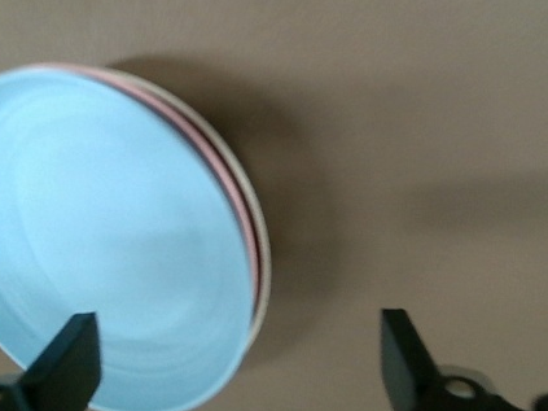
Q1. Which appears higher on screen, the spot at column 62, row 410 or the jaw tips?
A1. the jaw tips

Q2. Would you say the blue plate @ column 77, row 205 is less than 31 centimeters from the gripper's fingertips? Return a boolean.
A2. true

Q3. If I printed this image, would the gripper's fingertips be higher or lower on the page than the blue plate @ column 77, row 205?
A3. lower

